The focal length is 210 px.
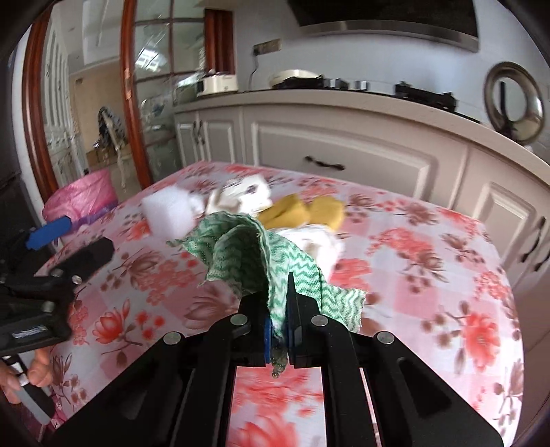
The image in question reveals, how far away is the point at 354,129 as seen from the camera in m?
0.461

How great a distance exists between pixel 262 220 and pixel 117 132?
276.2 centimetres

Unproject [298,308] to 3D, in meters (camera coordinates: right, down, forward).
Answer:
(0.009, 0.035, 0.086)

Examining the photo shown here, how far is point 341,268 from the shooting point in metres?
0.240

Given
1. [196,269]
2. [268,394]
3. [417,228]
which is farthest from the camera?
[417,228]

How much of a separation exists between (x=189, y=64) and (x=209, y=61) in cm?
15.9

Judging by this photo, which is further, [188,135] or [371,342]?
[188,135]

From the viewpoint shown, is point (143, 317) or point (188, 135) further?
point (188, 135)

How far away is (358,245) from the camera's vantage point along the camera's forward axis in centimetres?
27.2

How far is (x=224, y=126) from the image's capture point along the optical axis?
2.697 ft

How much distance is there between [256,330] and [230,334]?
11mm

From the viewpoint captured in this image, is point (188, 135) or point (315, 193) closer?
point (315, 193)

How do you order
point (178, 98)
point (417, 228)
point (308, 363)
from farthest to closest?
point (178, 98) > point (417, 228) > point (308, 363)

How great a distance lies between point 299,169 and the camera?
0.653 meters

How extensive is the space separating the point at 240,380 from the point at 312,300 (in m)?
0.114

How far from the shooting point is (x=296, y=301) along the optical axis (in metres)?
0.090

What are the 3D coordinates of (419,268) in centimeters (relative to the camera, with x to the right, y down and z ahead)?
(18.7, 5.3, 22.9)

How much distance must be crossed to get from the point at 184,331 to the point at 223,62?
71.67 inches

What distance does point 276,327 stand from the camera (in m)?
0.083

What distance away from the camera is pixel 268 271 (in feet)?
0.313

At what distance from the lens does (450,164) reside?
327 mm

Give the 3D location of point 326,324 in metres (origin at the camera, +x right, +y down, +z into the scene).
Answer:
(0.019, 0.038, 0.075)

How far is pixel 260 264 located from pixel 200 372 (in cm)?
6.7
